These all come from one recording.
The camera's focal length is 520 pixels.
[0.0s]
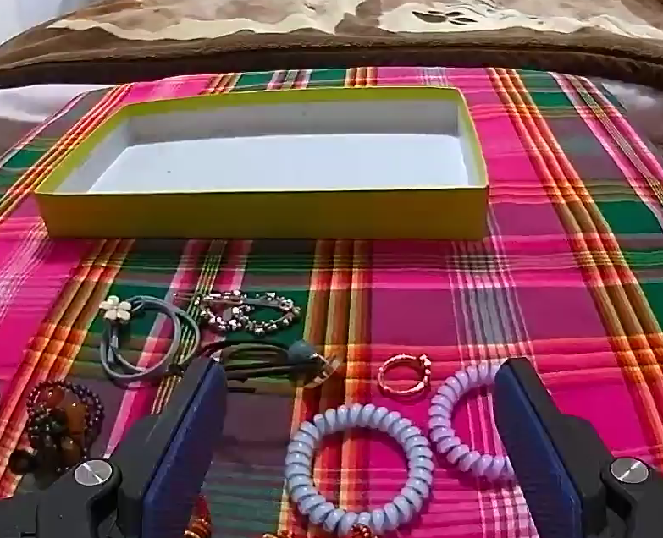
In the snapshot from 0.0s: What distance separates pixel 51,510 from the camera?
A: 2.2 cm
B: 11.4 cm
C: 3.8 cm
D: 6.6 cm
D: 6.6 cm
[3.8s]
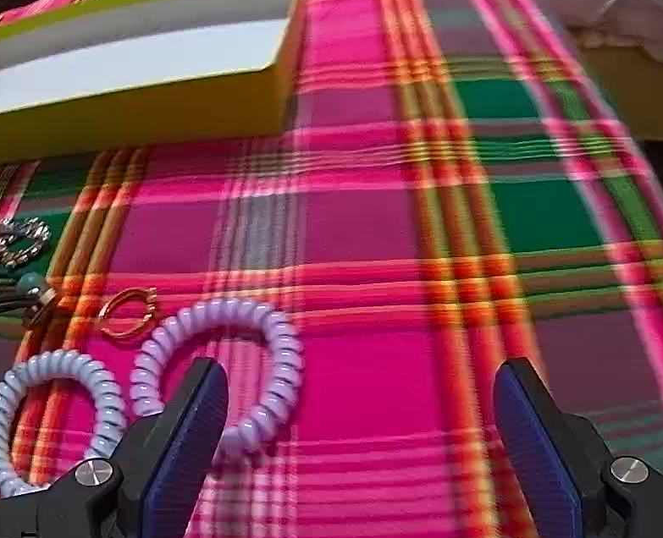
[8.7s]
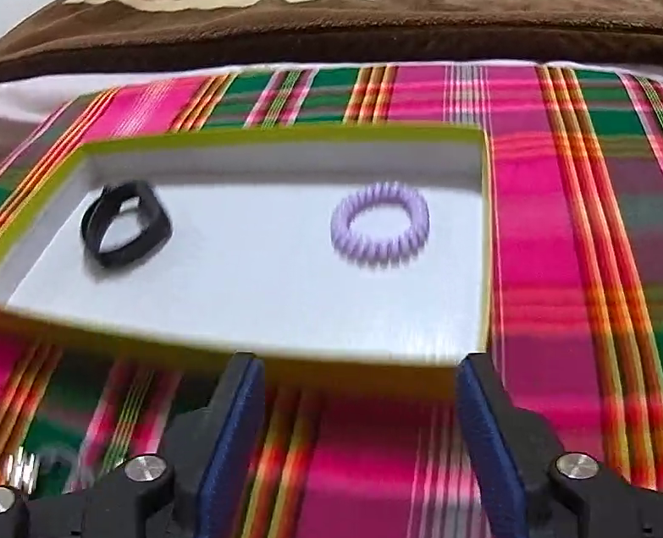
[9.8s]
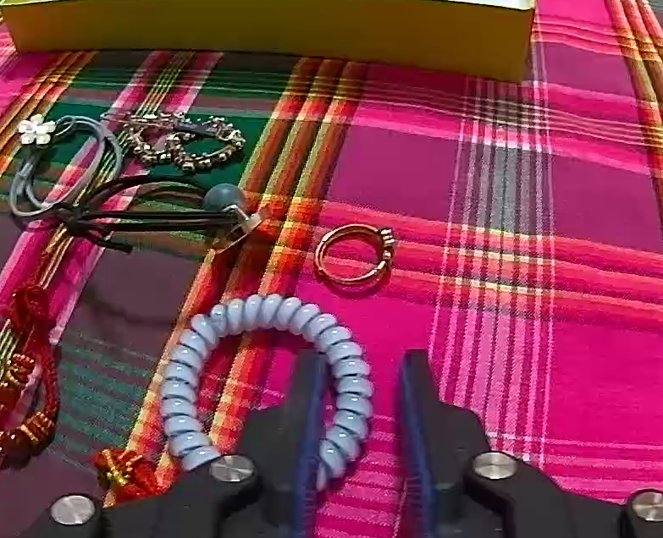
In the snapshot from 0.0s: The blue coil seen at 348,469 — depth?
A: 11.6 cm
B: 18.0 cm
B: 18.0 cm
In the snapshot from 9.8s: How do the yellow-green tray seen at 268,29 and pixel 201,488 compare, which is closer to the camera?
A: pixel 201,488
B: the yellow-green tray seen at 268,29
A: pixel 201,488
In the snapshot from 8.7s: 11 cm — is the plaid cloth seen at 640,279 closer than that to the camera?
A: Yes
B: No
B: No
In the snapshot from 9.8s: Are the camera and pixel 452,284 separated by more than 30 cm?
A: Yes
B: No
B: No
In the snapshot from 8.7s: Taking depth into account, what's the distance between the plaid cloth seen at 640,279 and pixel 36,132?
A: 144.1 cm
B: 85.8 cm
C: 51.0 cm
C: 51.0 cm
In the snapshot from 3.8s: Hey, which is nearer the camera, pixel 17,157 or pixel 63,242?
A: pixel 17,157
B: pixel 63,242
B: pixel 63,242
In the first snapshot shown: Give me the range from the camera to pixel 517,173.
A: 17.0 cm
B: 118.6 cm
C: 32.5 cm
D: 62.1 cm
C: 32.5 cm
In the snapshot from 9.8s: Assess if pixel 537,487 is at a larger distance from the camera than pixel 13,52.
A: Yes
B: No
B: No
